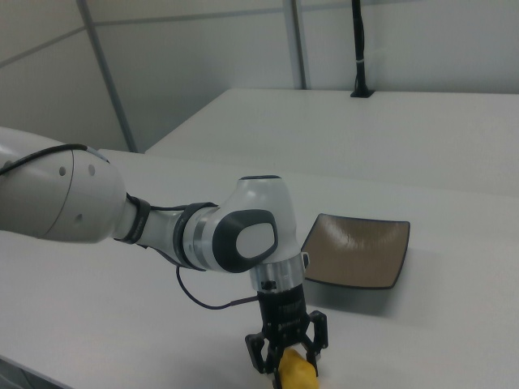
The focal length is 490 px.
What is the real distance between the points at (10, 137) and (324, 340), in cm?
57.7
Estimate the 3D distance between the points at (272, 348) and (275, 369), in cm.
3.4
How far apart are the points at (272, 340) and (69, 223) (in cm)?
40.2
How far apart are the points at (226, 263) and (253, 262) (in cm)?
4.1
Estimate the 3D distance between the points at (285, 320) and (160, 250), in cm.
22.1
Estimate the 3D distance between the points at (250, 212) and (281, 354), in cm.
25.2
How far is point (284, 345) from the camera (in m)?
0.790
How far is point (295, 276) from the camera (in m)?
0.761
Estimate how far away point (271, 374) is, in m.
0.796
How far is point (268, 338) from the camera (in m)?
0.786
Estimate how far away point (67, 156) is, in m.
0.526
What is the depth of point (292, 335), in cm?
80.1
